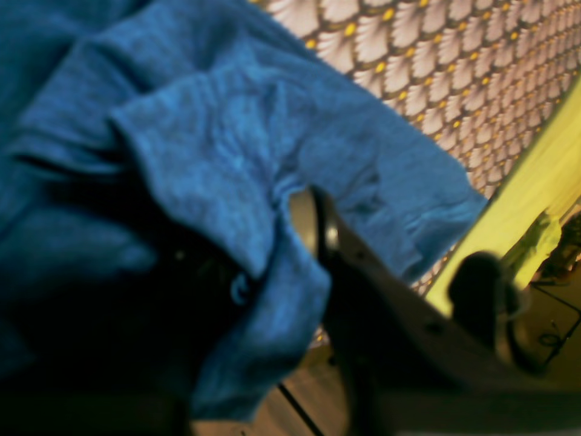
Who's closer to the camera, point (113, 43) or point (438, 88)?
point (113, 43)
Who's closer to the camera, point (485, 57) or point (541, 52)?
point (485, 57)
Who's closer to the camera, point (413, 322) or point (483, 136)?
point (413, 322)
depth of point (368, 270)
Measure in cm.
8.3
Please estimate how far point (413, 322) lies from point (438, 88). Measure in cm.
20.1
